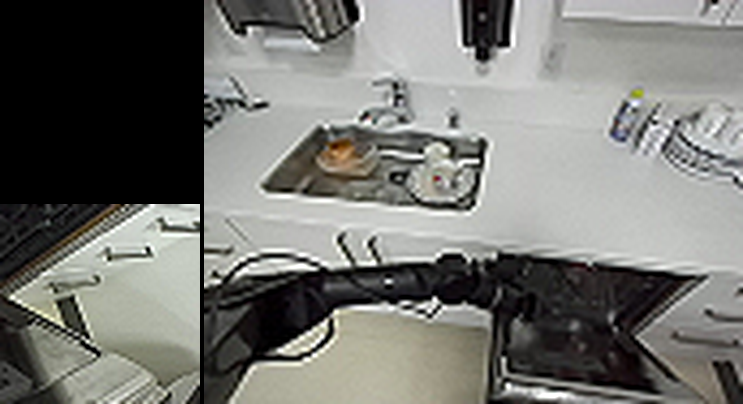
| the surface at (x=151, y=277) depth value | 1.2 m |
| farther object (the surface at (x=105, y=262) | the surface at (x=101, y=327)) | the surface at (x=101, y=327) |
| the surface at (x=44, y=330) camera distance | 0.8 m |
